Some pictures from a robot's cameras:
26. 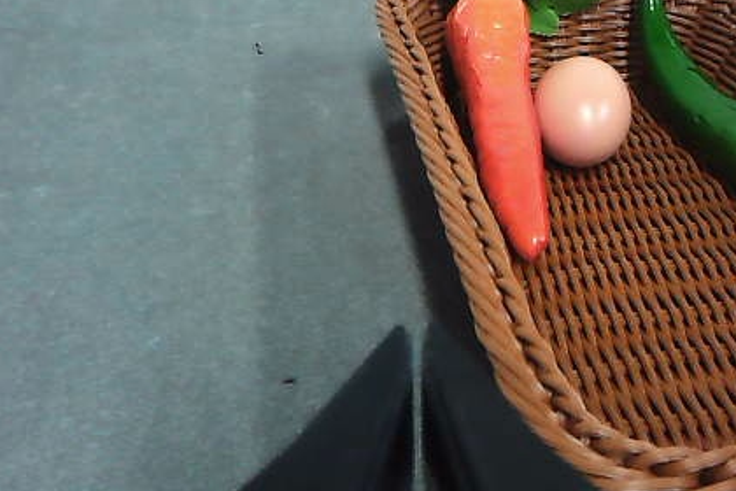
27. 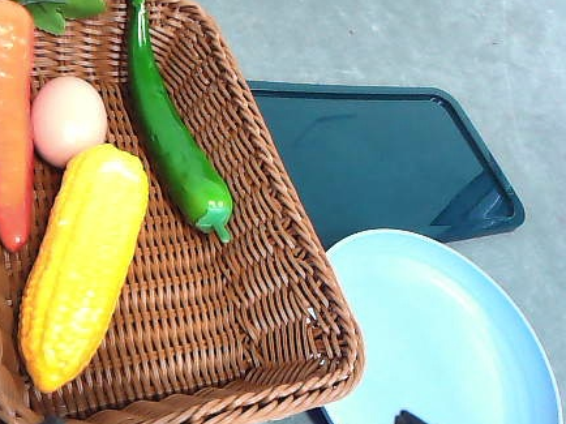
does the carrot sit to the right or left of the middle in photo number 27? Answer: left
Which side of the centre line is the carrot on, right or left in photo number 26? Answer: right
